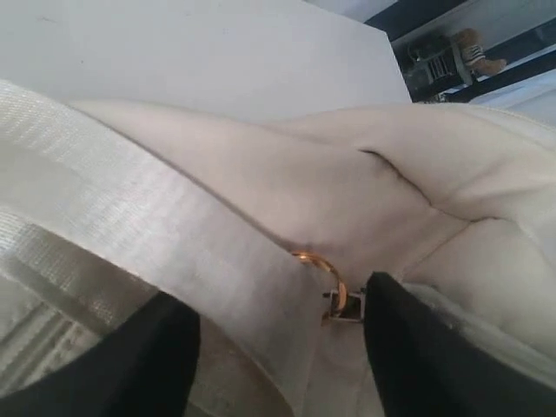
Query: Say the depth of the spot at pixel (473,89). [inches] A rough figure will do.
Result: 92 inches or so.
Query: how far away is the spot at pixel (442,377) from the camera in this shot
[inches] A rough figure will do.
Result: I'd estimate 3 inches.
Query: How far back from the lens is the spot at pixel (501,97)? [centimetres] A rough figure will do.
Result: Estimated at 205 centimetres.
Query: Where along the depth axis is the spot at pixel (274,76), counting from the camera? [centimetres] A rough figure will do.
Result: The spot at pixel (274,76) sits about 36 centimetres away.
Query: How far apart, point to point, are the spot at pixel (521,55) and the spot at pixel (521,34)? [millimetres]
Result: About 132 millimetres, straight-line.
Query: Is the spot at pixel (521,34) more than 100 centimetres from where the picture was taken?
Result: yes
